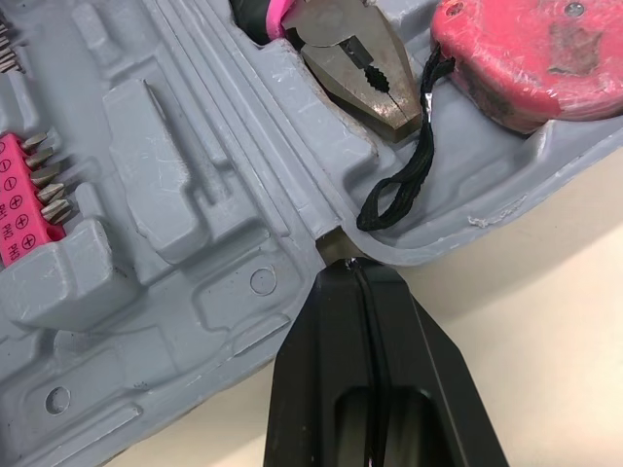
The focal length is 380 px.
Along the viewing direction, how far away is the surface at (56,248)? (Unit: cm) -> 10.9 centimeters
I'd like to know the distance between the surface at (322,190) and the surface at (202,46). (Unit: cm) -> 6.7 centimeters
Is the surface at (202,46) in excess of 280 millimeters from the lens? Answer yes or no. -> no
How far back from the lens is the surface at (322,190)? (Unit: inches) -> 4.1 inches
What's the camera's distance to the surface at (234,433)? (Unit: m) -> 0.097 meters
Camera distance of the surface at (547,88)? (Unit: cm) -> 9.7 centimeters
